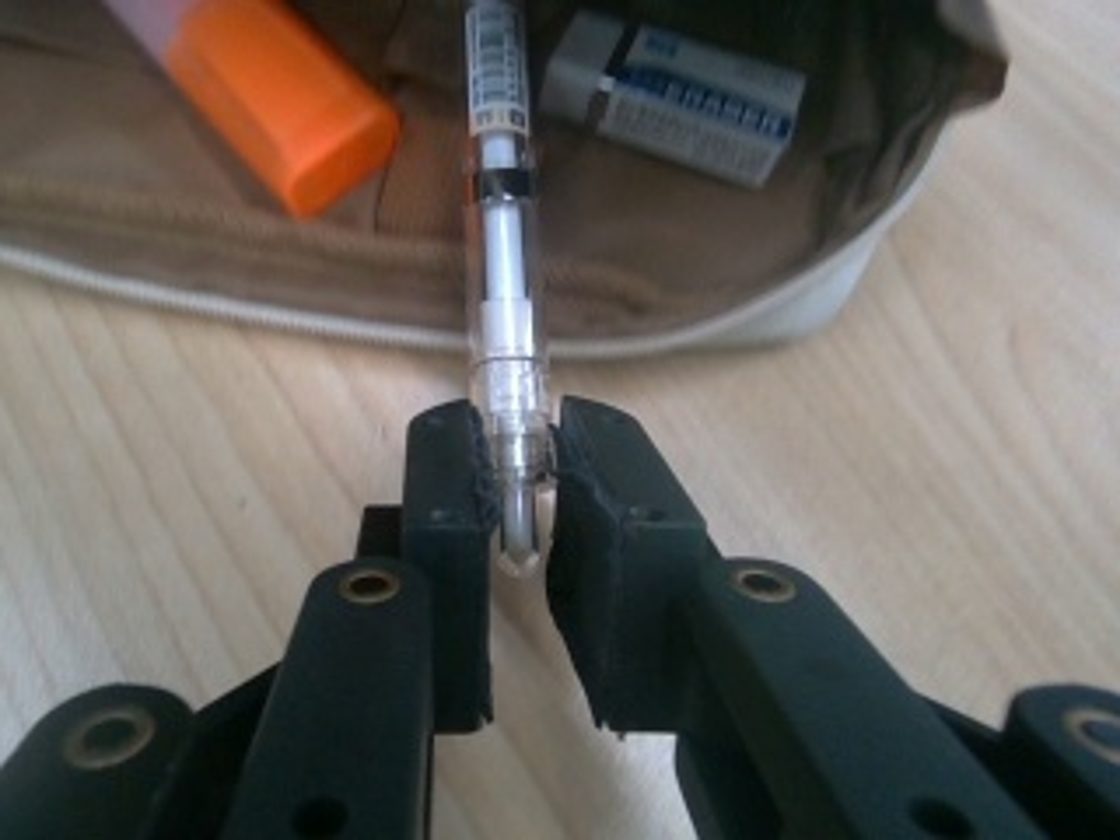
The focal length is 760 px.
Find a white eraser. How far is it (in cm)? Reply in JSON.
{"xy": [673, 96], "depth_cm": 12.7}
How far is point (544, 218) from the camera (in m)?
0.133
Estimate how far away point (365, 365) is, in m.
0.132
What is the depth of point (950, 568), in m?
0.117
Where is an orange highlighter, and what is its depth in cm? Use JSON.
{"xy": [271, 89], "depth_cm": 12.1}
